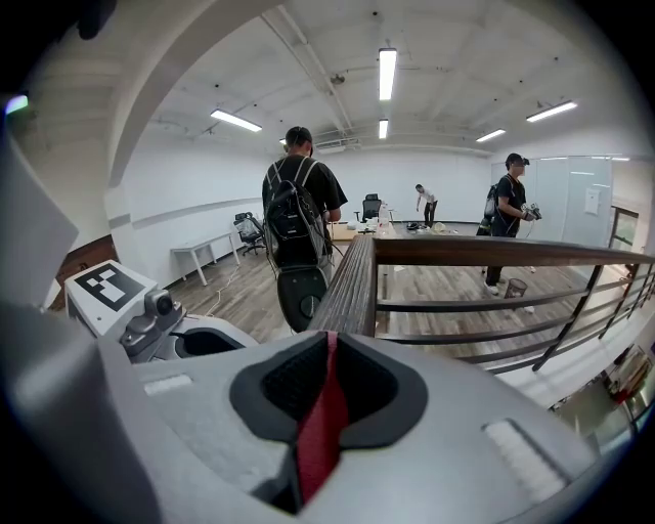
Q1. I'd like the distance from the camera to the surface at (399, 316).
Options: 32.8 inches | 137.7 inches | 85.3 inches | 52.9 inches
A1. 52.9 inches

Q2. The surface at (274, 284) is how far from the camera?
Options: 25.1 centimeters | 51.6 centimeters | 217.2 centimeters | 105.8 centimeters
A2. 217.2 centimeters

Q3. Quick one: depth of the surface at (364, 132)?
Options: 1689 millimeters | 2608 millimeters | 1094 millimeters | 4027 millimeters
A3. 4027 millimeters

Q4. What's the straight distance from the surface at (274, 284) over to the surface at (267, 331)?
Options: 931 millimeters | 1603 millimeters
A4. 931 millimeters

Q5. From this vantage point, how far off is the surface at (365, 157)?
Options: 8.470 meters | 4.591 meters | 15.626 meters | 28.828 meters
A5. 4.591 meters

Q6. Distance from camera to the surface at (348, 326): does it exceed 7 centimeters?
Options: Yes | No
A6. Yes

